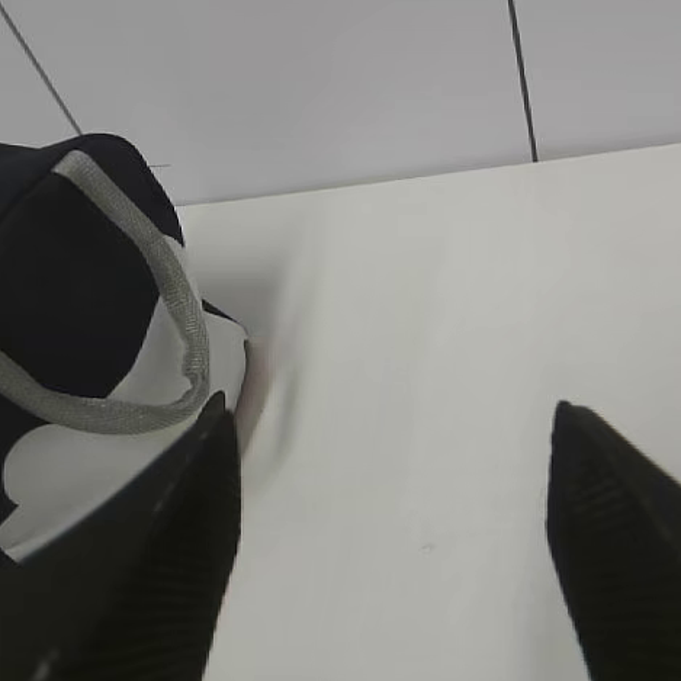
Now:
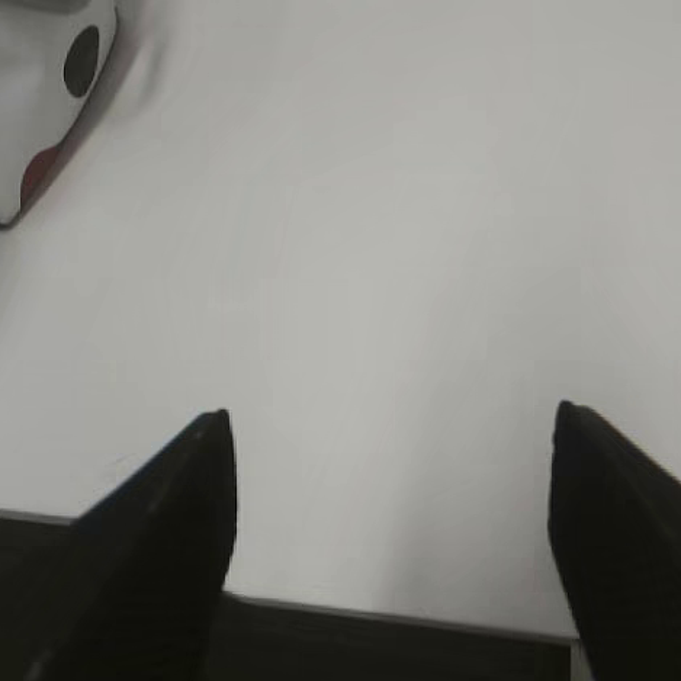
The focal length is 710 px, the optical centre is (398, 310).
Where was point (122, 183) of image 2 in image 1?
[253, 582]
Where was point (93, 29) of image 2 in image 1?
[219, 390]
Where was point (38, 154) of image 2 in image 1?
hidden
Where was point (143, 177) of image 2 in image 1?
[275, 572]
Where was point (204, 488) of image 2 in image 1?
on the gripper
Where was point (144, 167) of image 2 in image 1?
[277, 556]
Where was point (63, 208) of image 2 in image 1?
hidden
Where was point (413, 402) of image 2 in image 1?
out of view
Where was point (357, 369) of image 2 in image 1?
out of view
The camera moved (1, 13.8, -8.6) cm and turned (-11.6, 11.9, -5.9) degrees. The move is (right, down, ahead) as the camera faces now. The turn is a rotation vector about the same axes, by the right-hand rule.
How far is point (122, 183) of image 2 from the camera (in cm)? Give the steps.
Match in image 1: (253, 582)
Lens distortion: small
Without the rotation = (253, 582) rotated by (11.6, -11.9, 5.9) degrees = (82, 416)
Parallax in y = 416 - 183 = 233 px
Pixels from centre = 416 - 310 = 106 px
Depth = (focal length * move down - pixels from centre * move ahead) / parallax = (710 * 13.8 - 106 * (-8.6)) / 233 = (9798 - (-911.6)) / 233 = 10709.6 / 233 = 46.0 cm
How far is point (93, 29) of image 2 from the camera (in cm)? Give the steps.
Match in image 1: (219, 390)
Lens distortion: small
Without the rotation = (219, 390) rotated by (11.6, -11.9, 5.9) degrees = (50, 218)
Parallax in y = 218 - 29 = 189 px
Pixels from centre = 218 - 310 = -92 px
Depth = (focal length * move down - pixels from centre * move ahead) / parallax = (710 * 13.8 - (-92) * (-8.6)) / 189 = (9798 - 791.2) / 189 = 9006.8 / 189 = 47.7 cm
